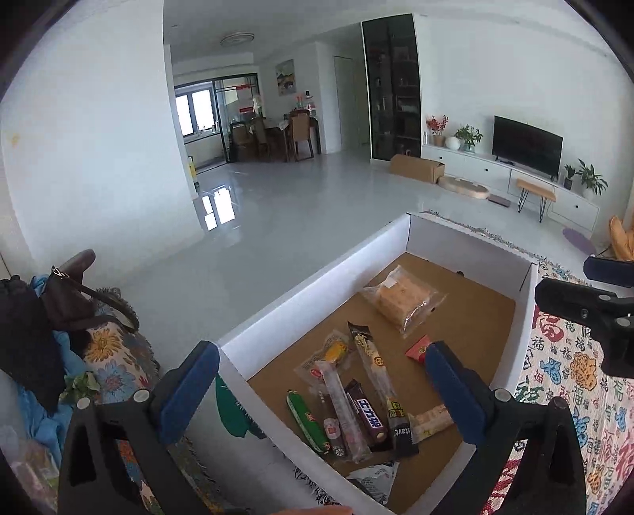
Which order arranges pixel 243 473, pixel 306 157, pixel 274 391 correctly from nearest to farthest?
pixel 274 391, pixel 243 473, pixel 306 157

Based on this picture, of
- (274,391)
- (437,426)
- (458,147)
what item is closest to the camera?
(437,426)

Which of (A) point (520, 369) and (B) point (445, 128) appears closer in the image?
(A) point (520, 369)

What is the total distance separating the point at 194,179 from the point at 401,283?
11.929ft

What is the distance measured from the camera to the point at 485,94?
175.0 centimetres

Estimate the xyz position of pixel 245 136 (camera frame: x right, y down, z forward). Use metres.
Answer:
(-1.476, -2.685, 4.135)

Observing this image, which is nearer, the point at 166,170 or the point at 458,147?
the point at 166,170

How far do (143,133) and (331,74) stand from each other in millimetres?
3574

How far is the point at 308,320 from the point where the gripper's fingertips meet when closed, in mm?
259

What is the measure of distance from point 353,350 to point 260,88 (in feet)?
19.12

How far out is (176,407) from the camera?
0.203 ft

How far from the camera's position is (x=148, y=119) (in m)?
1.11

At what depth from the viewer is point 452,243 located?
46.6 centimetres

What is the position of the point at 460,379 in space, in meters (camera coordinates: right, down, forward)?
(0.049, 0.038, 0.070)

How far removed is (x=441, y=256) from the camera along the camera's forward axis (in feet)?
1.64

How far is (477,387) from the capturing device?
6.4 centimetres

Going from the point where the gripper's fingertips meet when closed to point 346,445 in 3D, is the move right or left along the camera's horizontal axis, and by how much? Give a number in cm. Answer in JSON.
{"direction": "right", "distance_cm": 3.2}

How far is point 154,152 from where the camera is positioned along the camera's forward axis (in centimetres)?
126.9

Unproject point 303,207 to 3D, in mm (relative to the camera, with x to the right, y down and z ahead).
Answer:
(-156, -597, 2206)

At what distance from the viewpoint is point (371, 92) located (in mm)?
2715

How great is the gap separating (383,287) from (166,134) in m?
1.78

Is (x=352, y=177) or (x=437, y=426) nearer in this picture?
(x=437, y=426)

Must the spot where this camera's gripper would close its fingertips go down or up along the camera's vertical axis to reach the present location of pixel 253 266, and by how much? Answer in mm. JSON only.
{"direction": "up", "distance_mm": 73}

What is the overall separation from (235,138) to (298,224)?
345.9 cm

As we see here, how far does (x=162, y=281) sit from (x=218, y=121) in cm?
421.3

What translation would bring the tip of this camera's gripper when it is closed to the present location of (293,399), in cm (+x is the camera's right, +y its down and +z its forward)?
(-3.6, 13.2, 16.0)

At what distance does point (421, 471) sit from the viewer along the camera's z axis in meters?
0.20
